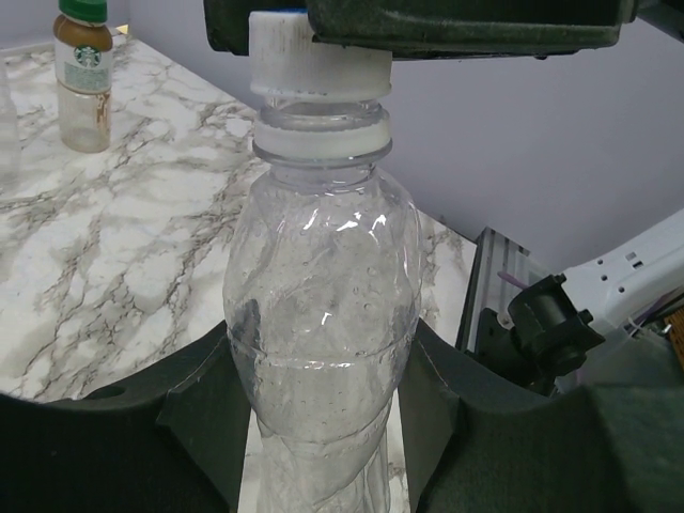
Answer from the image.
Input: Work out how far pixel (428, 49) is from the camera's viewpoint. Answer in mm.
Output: 81 millimetres
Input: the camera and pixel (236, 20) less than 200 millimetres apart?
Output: yep
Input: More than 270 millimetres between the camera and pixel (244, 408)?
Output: nope
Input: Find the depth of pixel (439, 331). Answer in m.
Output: 0.539 metres
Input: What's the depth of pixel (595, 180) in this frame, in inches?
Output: 25.5 inches
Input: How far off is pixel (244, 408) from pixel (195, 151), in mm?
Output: 536 millimetres
